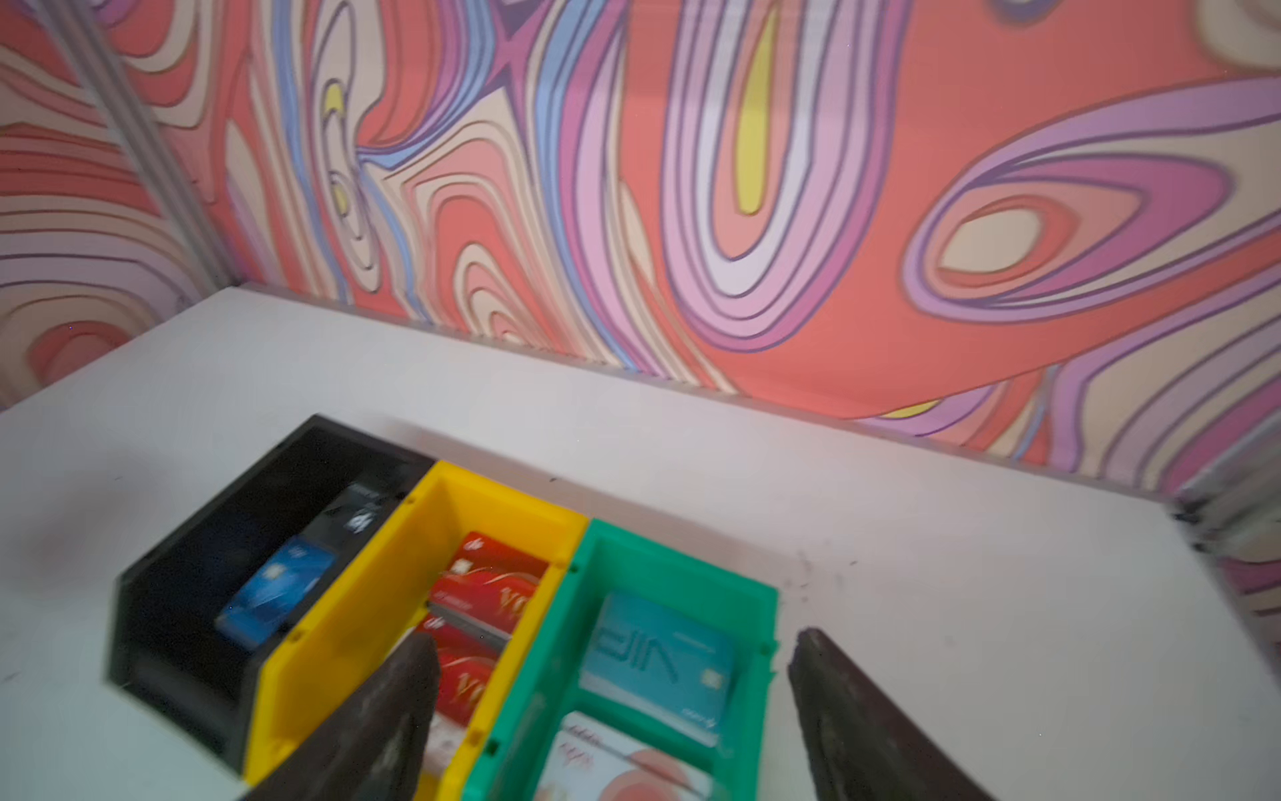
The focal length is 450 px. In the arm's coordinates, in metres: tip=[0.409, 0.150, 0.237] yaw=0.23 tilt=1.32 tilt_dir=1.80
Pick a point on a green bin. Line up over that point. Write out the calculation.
Green bin: at (691, 568)
Spot straight below the gripper: below the image
Gap right in the image ≈ 0.046 m
Gap up in the image ≈ 0.103 m
Image right, in the arm's axes = (cos(yaw), sin(yaw)) = (cos(0.23), sin(0.23)) = (0.974, 0.228)
Image up, in the arm's axes = (-sin(yaw), cos(yaw)) = (-0.228, 0.974)
Move = gap right × image right + gap up × image up = 0.046 × (0.974, 0.228) + 0.103 × (-0.228, 0.974) = (0.021, 0.111) m
Target = tip + move = (0.409, 0.150) + (0.021, 0.111) = (0.430, 0.261) m
Length of the move = √(0.021² + 0.111²) = 0.113 m
Lined up already (within 0.02 m)? 0.113 ≥ 0.02, so no
